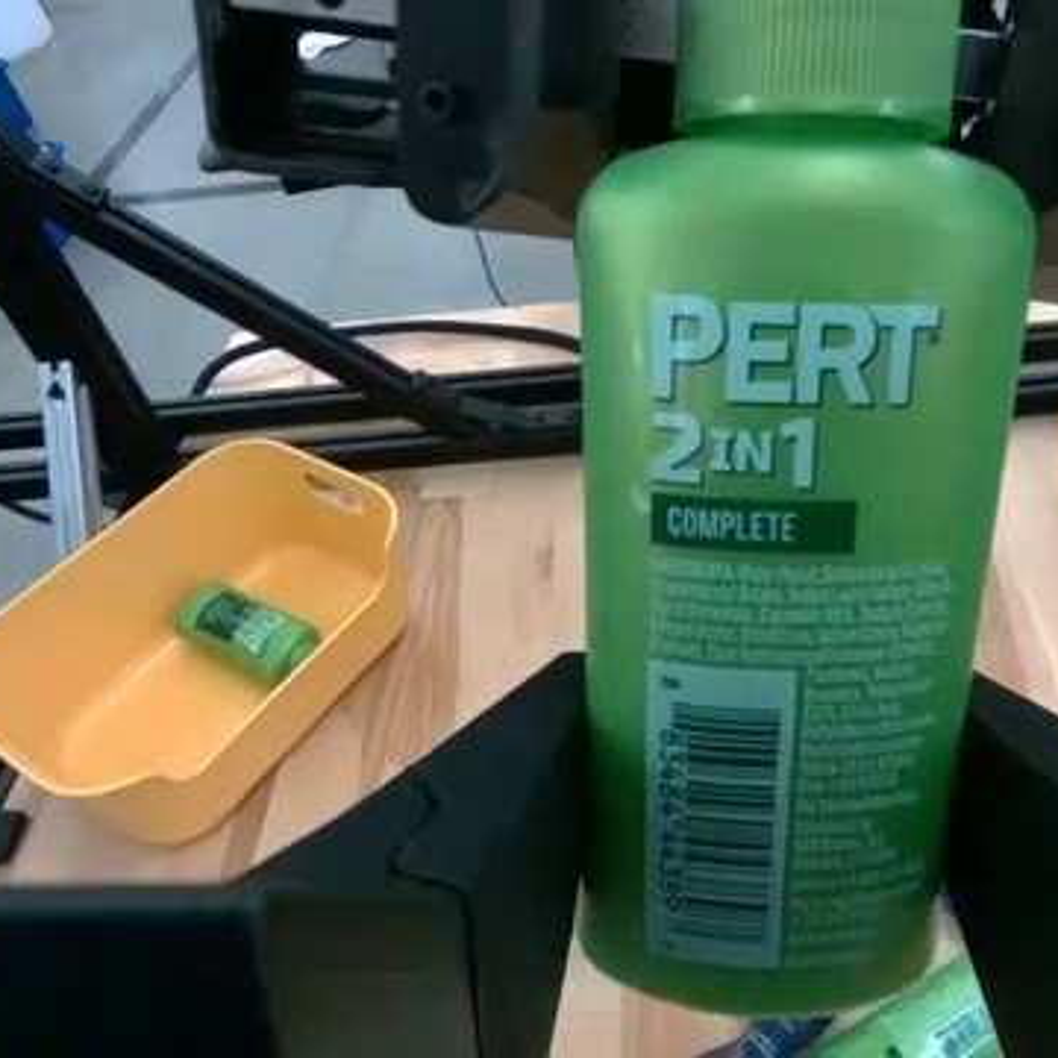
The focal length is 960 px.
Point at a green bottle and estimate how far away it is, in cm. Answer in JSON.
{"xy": [806, 248], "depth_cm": 7.1}
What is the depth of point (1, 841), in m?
0.460
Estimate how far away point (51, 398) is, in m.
0.572
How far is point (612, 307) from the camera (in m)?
0.078
